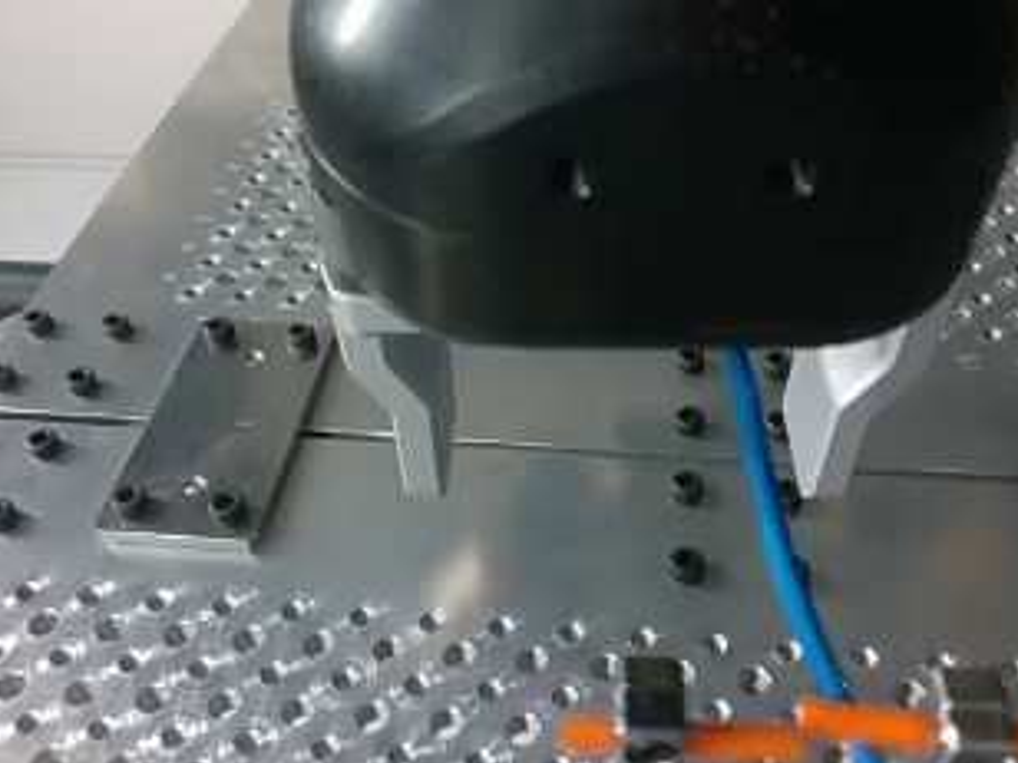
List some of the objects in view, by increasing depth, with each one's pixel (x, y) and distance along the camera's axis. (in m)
black screw: [685, 566], 0.295 m
black screw: [130, 503], 0.304 m
black screw: [226, 507], 0.308 m
black screw: [689, 487], 0.316 m
black screw: [44, 444], 0.330 m
black screw: [689, 421], 0.333 m
black screw: [778, 364], 0.353 m
black screw: [80, 381], 0.354 m
black screw: [302, 338], 0.357 m
black screw: [219, 331], 0.359 m
black screw: [117, 325], 0.371 m
black screw: [34, 322], 0.374 m

